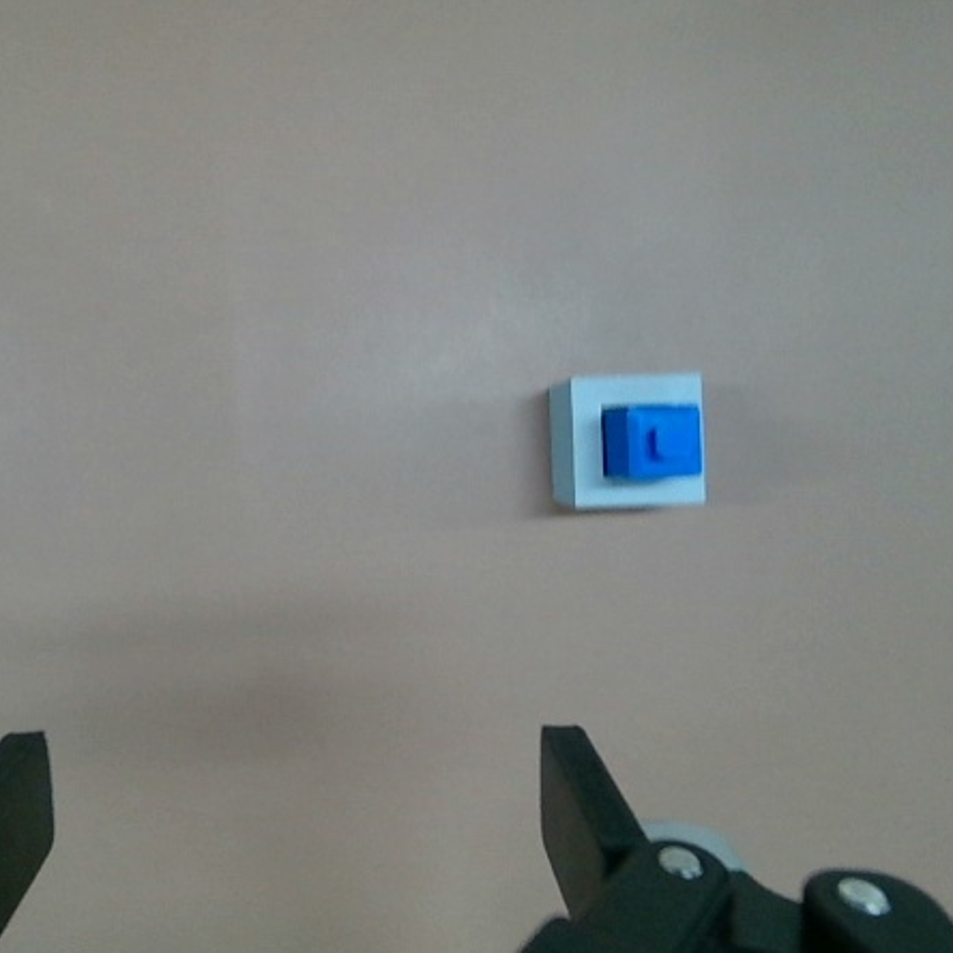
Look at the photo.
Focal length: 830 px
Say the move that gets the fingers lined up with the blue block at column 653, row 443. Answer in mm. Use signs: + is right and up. 194, 4
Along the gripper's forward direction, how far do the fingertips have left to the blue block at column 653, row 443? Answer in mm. 365
